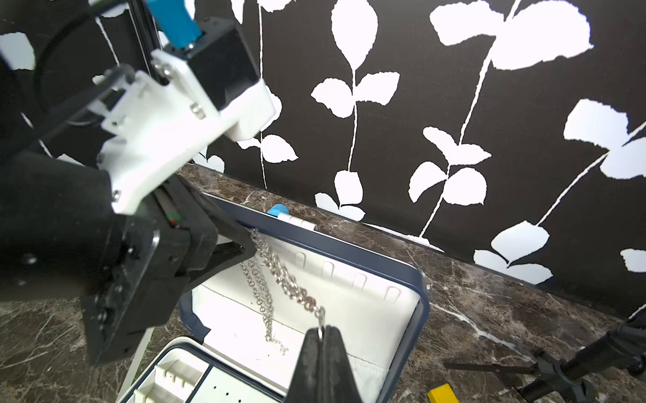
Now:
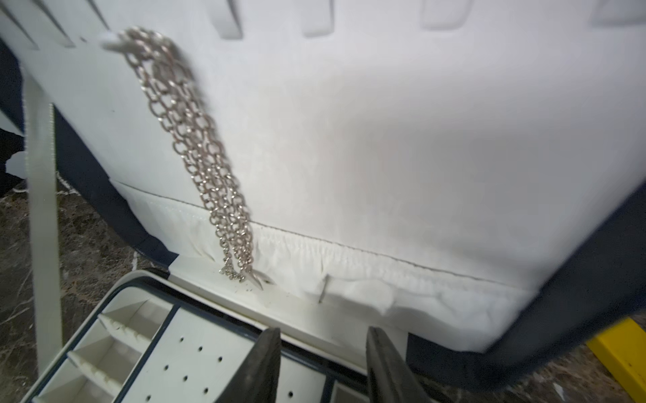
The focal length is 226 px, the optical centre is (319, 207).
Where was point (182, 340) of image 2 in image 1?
[215, 387]
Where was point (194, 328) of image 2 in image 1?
[223, 380]
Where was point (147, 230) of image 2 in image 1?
[193, 310]
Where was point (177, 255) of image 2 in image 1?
[209, 329]
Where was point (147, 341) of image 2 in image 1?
[192, 386]
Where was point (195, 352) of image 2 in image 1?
[223, 396]
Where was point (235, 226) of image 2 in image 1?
[266, 322]
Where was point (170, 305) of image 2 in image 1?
[206, 364]
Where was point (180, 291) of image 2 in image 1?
[213, 355]
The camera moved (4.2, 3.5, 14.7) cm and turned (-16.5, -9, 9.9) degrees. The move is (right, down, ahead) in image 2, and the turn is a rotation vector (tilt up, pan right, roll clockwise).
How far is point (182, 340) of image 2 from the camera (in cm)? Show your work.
In image 1: (215, 387)
Lens distortion: small, but non-square pixels can throw off triangulation
Depth by eye ≈ 13.8 cm
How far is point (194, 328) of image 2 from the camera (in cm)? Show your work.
In image 1: (223, 380)
Lens distortion: small, but non-square pixels can throw off triangulation
Depth by eye ≈ 13.9 cm
